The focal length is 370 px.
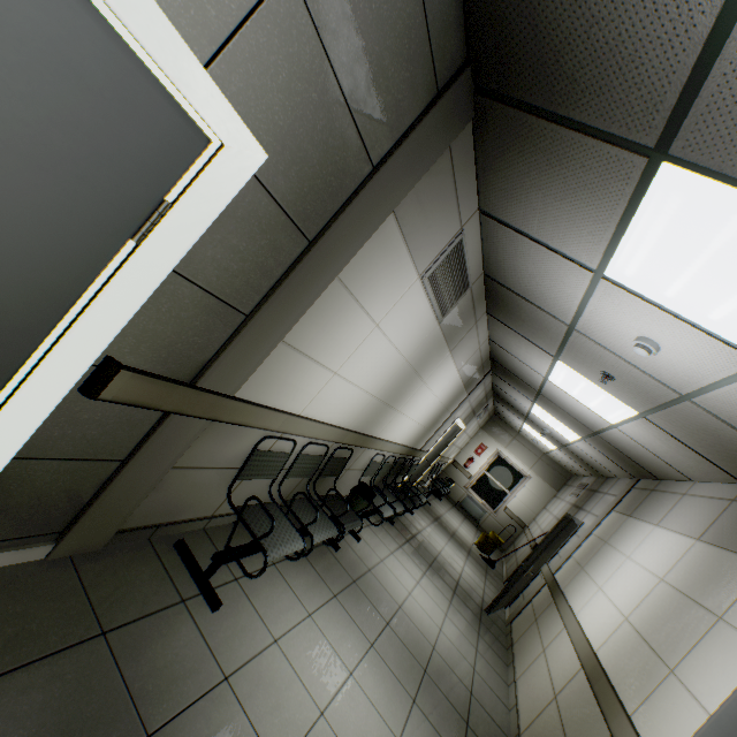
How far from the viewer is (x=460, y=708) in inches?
133

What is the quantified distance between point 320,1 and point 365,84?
340mm

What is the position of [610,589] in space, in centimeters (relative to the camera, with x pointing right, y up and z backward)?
(273, -248, -414)

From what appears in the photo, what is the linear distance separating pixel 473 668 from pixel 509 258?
446 centimetres

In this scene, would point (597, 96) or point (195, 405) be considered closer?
point (597, 96)

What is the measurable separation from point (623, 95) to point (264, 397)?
2316 mm

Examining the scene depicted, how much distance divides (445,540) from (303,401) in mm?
6507

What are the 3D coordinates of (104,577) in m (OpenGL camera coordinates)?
(-1.46, -1.15, -2.03)

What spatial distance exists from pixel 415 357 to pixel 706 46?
9.72 ft

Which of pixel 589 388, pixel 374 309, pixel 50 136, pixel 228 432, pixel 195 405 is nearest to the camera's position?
pixel 50 136

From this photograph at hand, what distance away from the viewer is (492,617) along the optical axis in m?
6.02

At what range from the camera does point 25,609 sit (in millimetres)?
1659

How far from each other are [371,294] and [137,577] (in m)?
2.26

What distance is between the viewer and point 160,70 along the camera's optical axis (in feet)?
3.42

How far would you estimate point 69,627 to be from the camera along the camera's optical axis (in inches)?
67.9

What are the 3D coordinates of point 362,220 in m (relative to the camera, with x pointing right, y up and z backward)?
(-0.03, 0.79, -1.97)

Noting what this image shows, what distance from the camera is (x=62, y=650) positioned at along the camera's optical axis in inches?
64.4

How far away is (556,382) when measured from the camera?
16.4ft

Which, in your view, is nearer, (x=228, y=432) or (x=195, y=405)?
(x=195, y=405)

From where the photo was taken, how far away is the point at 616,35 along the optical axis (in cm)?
129

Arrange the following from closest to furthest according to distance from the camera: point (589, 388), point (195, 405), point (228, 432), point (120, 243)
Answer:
point (120, 243)
point (195, 405)
point (228, 432)
point (589, 388)

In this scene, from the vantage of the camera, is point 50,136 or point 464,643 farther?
point 464,643

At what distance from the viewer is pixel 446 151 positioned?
85.0 inches
